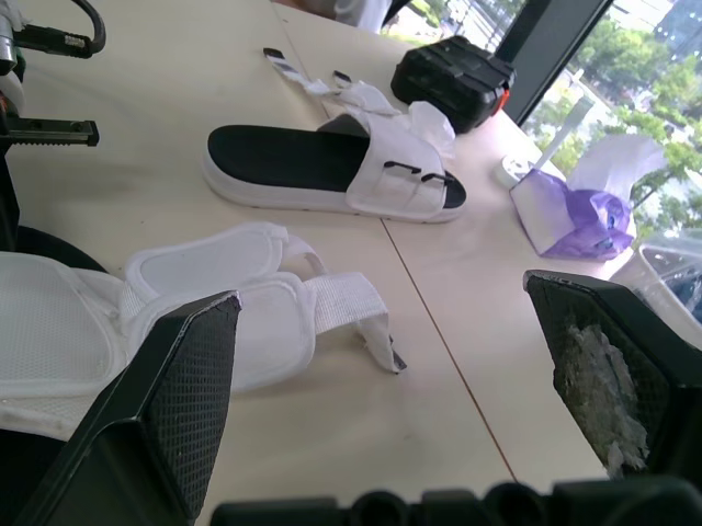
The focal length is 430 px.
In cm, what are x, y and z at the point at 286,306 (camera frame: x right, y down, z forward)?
(-3.5, 2.0, 22.4)

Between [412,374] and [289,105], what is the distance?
11.96 inches

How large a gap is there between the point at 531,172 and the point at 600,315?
18.36 inches

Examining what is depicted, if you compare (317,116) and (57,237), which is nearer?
(57,237)

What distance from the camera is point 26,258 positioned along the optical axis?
0.206 meters

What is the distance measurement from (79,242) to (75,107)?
0.132m

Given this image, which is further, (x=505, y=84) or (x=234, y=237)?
(x=505, y=84)

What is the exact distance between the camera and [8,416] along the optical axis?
16.7 cm

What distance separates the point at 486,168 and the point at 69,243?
47.4cm

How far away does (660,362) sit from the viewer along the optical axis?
0.198 ft

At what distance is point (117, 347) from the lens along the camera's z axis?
0.204 metres

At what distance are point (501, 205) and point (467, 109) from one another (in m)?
0.147

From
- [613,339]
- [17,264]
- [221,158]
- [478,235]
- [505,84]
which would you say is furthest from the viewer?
[505,84]

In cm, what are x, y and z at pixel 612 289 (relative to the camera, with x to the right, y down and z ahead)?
(4.7, 0.4, 7.6)

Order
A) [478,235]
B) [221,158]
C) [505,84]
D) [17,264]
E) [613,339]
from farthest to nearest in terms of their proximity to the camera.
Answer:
[505,84], [478,235], [221,158], [17,264], [613,339]

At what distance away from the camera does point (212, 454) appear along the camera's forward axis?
3.11 inches

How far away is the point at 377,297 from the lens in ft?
0.839

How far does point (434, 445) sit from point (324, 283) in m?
0.120

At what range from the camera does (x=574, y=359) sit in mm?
80

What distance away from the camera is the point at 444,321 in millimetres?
329

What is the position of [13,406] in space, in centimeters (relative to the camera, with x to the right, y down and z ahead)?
(-13.5, 5.5, 16.8)

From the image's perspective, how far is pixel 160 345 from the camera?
70 millimetres

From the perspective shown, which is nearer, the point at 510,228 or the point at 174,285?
the point at 174,285
